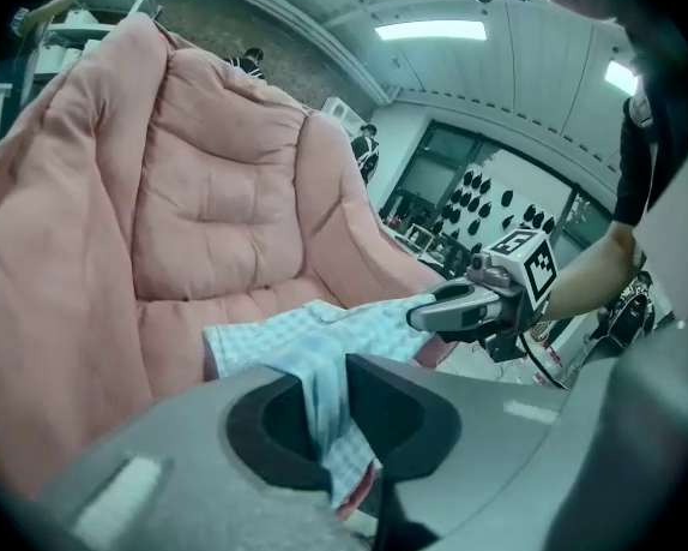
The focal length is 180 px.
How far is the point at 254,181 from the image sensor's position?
34.6 centimetres

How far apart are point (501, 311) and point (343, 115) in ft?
11.340

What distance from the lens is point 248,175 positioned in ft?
1.101

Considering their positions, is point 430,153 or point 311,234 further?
point 430,153

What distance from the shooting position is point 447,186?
256.2 centimetres

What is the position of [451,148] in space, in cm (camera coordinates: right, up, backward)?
(183.6, 210.7, -240.6)

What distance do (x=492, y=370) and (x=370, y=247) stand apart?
1.987 m

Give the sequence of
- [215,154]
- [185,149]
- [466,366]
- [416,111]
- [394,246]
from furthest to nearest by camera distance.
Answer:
[416,111] → [466,366] → [394,246] → [215,154] → [185,149]

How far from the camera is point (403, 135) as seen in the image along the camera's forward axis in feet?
8.576

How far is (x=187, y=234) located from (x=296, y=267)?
244mm

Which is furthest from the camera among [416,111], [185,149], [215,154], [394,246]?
[416,111]

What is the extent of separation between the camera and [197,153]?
0.230 m

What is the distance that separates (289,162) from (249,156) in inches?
4.25

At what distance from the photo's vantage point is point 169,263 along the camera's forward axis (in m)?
0.203

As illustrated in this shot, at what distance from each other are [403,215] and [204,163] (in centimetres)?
323.8

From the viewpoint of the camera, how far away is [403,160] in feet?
8.998

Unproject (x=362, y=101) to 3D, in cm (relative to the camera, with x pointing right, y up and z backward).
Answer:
(38.6, 324.3, -255.3)

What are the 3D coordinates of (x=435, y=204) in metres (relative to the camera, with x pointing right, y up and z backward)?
(1.536, 1.159, -2.722)

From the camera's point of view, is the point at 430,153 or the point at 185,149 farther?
the point at 430,153

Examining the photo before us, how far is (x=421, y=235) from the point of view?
2642 millimetres

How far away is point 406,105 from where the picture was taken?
2.446 meters

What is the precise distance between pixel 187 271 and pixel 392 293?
1.208 feet

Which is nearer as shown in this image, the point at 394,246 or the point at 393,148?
the point at 394,246
